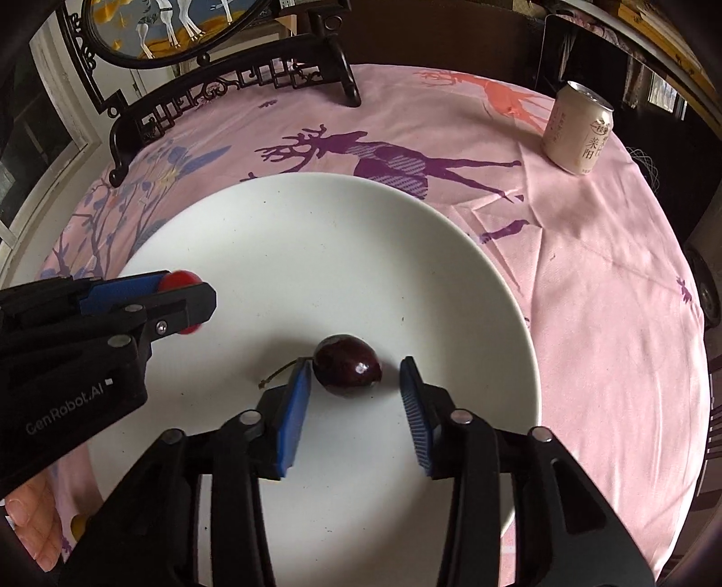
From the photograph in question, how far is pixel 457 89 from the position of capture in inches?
11.25

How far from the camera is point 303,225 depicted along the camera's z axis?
0.163 m

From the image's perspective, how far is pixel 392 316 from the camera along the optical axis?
14.1cm

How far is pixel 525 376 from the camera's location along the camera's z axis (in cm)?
9.7

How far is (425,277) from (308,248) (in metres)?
0.069

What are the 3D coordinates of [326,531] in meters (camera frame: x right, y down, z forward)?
(-0.014, 0.111, 0.095)

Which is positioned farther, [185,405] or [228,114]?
[228,114]

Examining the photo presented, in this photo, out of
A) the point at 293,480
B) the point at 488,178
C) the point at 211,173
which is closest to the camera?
the point at 293,480

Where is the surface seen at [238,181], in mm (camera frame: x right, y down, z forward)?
(-102, -98, 209)

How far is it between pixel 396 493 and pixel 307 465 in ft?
0.143

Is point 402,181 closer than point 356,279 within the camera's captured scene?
No

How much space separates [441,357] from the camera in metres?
0.126

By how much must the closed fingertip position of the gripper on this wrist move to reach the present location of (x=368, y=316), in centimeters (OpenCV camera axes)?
(0.5, -2.5, 1.3)

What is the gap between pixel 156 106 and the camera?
25.5cm

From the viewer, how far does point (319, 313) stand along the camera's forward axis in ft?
0.475

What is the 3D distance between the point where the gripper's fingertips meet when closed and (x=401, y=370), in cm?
2.2

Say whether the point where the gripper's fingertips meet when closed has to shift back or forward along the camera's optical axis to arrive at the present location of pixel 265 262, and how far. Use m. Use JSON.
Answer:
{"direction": "forward", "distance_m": 0.032}

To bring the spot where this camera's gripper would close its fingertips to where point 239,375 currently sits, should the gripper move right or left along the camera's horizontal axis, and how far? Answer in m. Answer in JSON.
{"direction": "left", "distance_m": 0.063}

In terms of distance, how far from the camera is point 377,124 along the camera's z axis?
0.791ft

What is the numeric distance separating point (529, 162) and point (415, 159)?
4.43 inches

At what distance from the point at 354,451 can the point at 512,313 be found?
9.4 cm

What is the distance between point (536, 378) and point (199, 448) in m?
0.125

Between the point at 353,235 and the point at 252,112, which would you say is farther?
the point at 252,112

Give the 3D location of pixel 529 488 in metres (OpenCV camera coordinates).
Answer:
(0.047, 0.053, 0.051)

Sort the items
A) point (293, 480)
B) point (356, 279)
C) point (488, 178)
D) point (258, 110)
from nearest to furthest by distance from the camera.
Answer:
1. point (293, 480)
2. point (356, 279)
3. point (488, 178)
4. point (258, 110)

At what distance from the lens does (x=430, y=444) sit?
7.0cm

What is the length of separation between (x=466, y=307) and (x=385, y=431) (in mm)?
69
